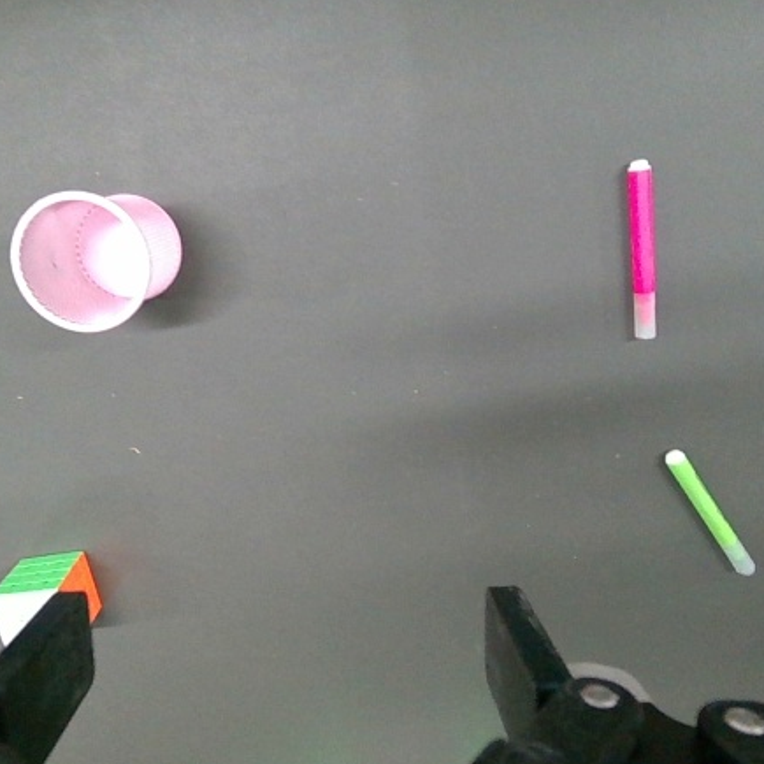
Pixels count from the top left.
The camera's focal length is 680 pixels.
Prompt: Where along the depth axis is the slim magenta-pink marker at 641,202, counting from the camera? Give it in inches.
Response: Its depth is about 19.3 in.

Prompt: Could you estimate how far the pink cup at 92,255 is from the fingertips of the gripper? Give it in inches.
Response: Roughly 16.0 in.

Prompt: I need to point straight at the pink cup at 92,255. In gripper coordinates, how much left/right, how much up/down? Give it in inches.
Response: Aligning the claw with the pink cup at 92,255 in the end effector's frame takes 6.6 in left and 4.8 in up.

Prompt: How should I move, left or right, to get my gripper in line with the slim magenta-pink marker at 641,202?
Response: Right, I think.

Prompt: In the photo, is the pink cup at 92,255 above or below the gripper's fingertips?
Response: The pink cup at 92,255 appears above the gripper's fingertips in the photo.

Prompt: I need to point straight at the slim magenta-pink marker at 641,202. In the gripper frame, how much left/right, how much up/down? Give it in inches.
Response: The gripper should go 9.2 in right and 6.2 in up.

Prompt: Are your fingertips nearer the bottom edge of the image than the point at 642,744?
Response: No.

